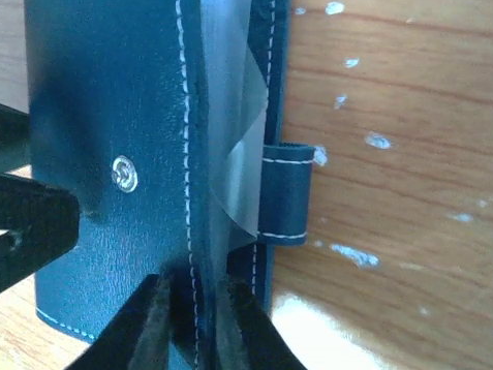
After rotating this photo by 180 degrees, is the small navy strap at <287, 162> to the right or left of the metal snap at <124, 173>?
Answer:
left
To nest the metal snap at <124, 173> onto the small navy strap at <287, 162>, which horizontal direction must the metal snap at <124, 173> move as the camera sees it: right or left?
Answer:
right
